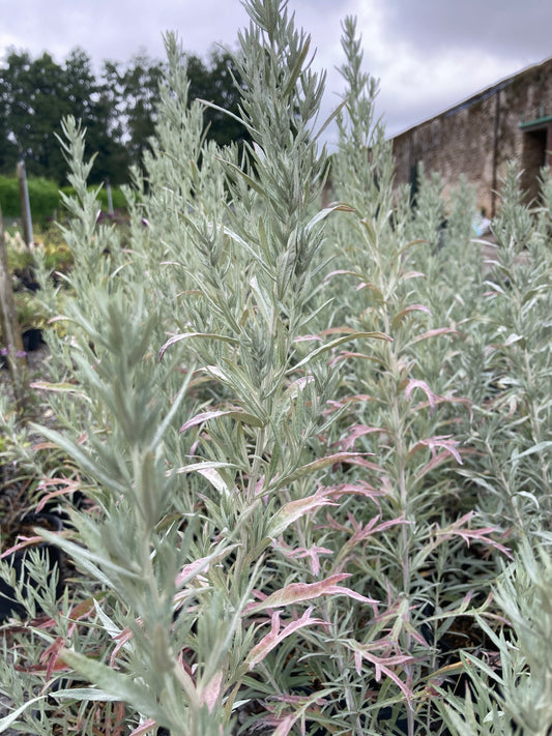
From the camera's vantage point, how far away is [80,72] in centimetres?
4022

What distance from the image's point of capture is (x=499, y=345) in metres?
1.76

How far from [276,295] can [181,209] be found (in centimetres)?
75

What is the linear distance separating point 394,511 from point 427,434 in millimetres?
262

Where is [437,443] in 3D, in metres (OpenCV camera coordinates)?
(0.44, 0.21, 1.45)

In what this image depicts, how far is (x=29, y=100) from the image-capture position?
38.6 meters

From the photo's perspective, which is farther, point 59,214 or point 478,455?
point 59,214

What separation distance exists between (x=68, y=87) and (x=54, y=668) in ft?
150

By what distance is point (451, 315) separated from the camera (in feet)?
8.56

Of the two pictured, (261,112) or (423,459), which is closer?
(261,112)

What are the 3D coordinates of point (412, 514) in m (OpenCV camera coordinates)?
(0.39, 0.42, 1.52)

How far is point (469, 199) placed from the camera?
4469 millimetres

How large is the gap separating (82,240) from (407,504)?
51.7 inches

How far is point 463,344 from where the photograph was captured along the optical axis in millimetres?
2121

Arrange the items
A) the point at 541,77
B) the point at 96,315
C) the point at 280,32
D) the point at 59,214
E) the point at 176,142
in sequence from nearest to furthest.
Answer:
the point at 280,32 < the point at 96,315 < the point at 176,142 < the point at 541,77 < the point at 59,214

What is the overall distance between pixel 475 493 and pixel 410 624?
3.20 ft

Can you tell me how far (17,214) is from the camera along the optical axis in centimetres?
2352

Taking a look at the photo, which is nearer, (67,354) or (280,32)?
(280,32)

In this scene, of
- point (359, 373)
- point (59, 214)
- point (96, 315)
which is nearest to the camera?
point (96, 315)

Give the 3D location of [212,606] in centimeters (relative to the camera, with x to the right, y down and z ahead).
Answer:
(-6, 23, 52)

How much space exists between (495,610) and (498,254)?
45.6 inches

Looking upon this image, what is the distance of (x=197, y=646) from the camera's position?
32.0 inches

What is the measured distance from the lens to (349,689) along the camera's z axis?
120cm
